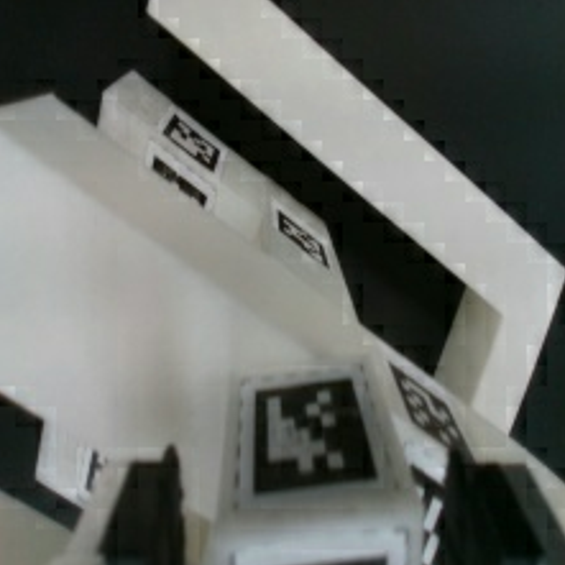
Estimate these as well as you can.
**Question:** Work out how much farther the spot at (331, 287) lies from the camera than the spot at (88, 290) does. Tell me briefly.
**Answer:** I'd say 2.0 in.

**Question:** How far away does the spot at (428, 438) sit from the point where this was shot? Tell me briefly.
**Answer:** Roughly 3.7 in.

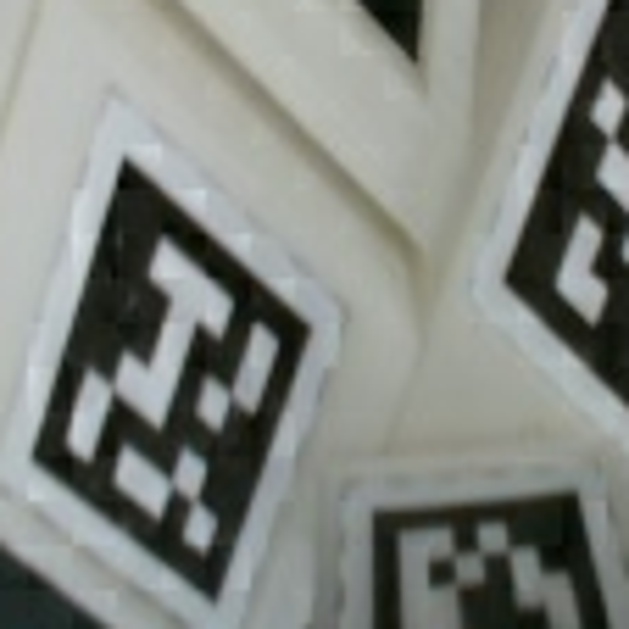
**Question:** How far away does the spot at (609, 464) sit from the point where this was shot? Tell me briefly.
**Answer:** Roughly 3.1 in.

